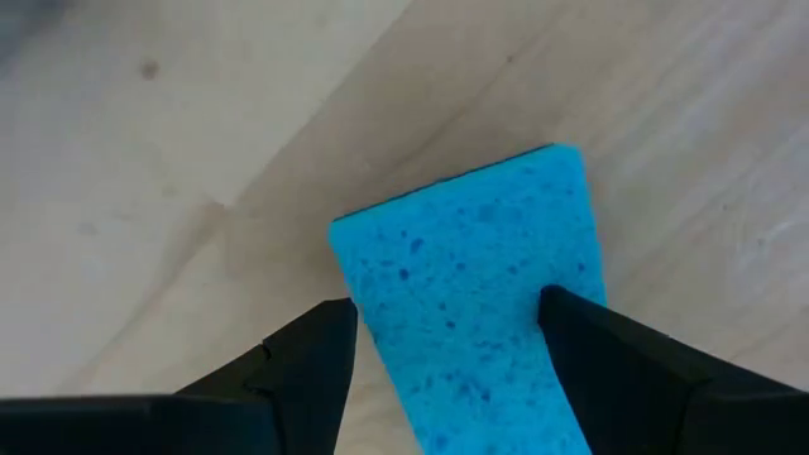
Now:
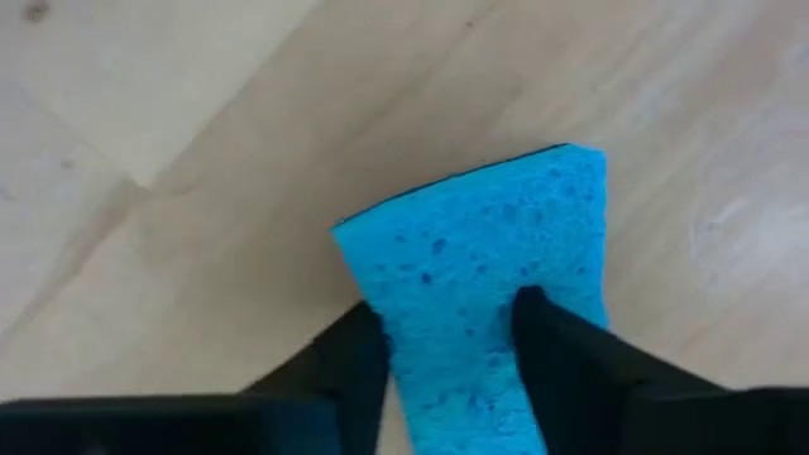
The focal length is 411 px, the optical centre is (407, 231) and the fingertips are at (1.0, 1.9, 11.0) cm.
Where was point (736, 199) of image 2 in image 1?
[788, 213]
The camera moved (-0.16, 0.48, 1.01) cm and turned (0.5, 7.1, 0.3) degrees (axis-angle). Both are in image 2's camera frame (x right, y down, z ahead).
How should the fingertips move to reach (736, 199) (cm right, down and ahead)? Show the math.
In image 1: (788, 213)
Lens distortion: small
Without the rotation = (788, 213) rotated by (-0.5, -7.1, -0.3) degrees = (702, 216)
Parallax in x = 702 - 736 = -34 px
Pixels from centre = 702 - 407 = 295 px
Depth = (focal length × move right - pixels from centre × move ahead) / parallax = (411 × (-0.16) - 295 × 1.01) / (-34) = (-65.76 - 297.95) / (-34) = -363.71 / (-34) = 10.7 cm
Right of the camera ≈ 8.7 cm
Down from the camera ≈ -0.9 cm
Offset = (right, down, depth) - fingertips = (8.7, -0.9, 10.7) - (1.0, 1.9, 11.0) = (7.7, -2.8, -0.3) cm
If I closed now, would that point be between the fingertips? no
